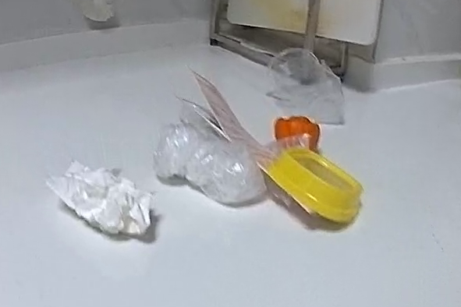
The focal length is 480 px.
Prompt: Would a small pan to the right move the white tissue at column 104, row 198 closer to the edge of the picture?
Response: Yes.

Prompt: Would a gripper nudging the white tissue straight to the image's closest side edge push it right or left?
Response: Left.

